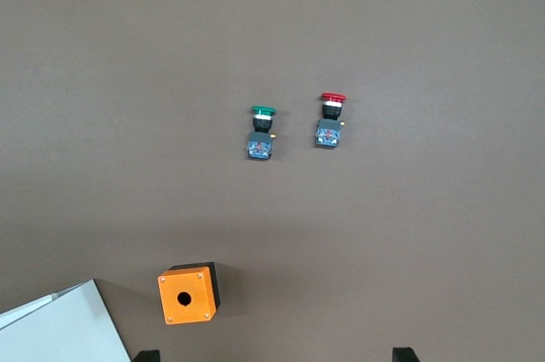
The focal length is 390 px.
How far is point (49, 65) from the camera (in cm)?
62.0
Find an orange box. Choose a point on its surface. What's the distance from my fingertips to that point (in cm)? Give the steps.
Where the fingertips would meet: pixel (277, 355), depth ≈ 16.4 cm
Orange box: pixel (189, 291), depth ≈ 60.0 cm
Ahead = object depth − fingertip depth = 60.0 − 16.4 = 43.6 cm
Right of the fingertips ≈ -16.3 cm
Down from the fingertips ≈ 6.1 cm
Distance = √(ahead² + right² + down²) = √(43.6² + (-16.3)² + 6.1²) = 46.9 cm
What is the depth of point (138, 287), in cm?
67.0
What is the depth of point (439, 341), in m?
0.661
